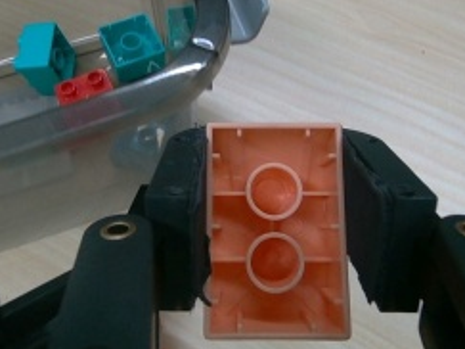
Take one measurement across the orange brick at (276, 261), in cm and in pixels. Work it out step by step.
Physical size ≈ 4.4 cm
Opposite edges: (276, 125), (276, 338)
Apparent size = 338 - 125 = 213 px
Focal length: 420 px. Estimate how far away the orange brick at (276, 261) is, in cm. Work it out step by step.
Depth = focal length · physical size / apparent size = 420 · 4.4 / 213 = 8.7 cm
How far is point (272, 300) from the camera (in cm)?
8.9
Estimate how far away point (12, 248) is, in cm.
22.8
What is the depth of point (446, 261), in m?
0.064
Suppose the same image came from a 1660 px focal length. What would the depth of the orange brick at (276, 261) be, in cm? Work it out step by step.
Depth = focal length · physical size / apparent size = 1660 · 4.4 / 213 = 34.3 cm
